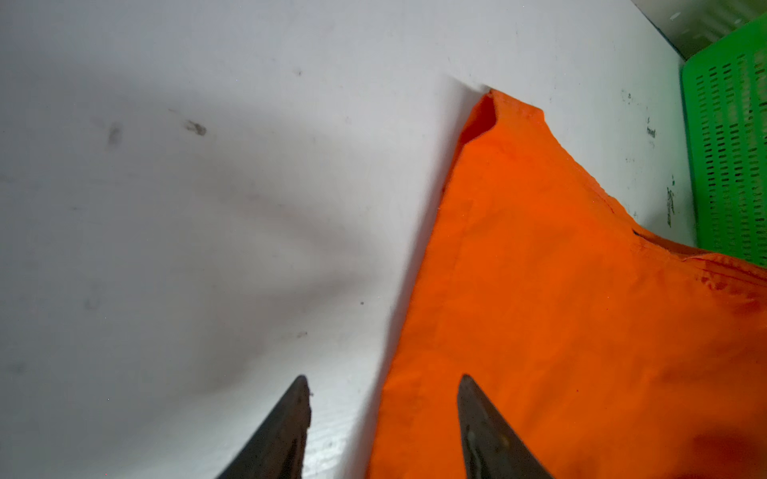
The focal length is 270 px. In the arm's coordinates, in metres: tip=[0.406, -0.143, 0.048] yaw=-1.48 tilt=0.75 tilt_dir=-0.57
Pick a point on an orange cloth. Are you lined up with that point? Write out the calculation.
Orange cloth: pixel (603, 326)
Where the gripper would land if it went straight down: (341, 358)
Error right in the picture ≈ 0.222 m
Error up in the picture ≈ -0.009 m (measured in the arm's xy plane; from this camera angle, the point appears above the landing spot)
Picture right, in the arm's axes = (cos(yaw), sin(yaw)) = (cos(-1.48), sin(-1.48)) = (0.091, -0.996)
Picture up, in the arm's axes = (-sin(yaw), cos(yaw)) = (0.996, 0.091)
Move = error right · picture right + error up · picture up = 0.222 · (0.091, -0.996) + (-0.009) · (0.996, 0.091) = (0.011, -0.222) m
New position = tip + move = (0.406, -0.143) + (0.011, -0.222) = (0.417, -0.365) m
Distance to move = √(0.011² + (-0.222)²) = 0.222 m
Lined up (within 0.02 m)? 0.222 ≥ 0.02, so no
